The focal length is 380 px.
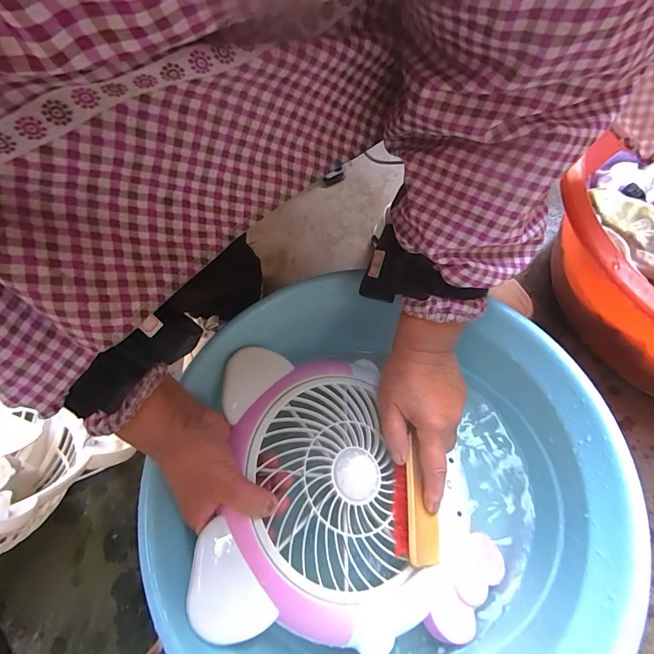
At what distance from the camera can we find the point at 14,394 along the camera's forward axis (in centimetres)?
23.6

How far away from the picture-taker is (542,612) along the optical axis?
311mm

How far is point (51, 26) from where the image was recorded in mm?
120

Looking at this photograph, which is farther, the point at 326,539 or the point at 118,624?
the point at 118,624

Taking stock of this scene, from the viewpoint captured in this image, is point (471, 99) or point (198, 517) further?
point (198, 517)

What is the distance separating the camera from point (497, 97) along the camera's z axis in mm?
224

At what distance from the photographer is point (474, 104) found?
0.228 metres

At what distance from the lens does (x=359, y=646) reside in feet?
1.004

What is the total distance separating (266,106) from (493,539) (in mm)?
427

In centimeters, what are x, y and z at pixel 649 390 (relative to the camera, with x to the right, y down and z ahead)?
(38.3, 7.6, 46.0)

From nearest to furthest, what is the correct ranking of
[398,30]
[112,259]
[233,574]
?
[112,259] → [398,30] → [233,574]

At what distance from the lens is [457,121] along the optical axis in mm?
233

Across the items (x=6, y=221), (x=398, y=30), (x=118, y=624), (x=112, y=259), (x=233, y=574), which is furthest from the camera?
(x=118, y=624)

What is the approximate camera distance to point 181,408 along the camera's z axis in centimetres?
30.7

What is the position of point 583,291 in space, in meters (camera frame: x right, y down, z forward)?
(0.300, -0.041, 0.455)

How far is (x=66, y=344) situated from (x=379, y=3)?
0.291 meters

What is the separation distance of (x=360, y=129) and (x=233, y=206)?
0.116 meters

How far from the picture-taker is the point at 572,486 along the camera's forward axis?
34.0 cm

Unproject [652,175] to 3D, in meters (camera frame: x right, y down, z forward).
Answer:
(0.429, -0.200, 0.518)

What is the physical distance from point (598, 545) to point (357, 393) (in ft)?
0.751

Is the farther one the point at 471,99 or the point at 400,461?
the point at 400,461

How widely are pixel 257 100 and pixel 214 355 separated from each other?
235mm

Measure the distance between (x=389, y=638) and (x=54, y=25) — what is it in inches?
16.77
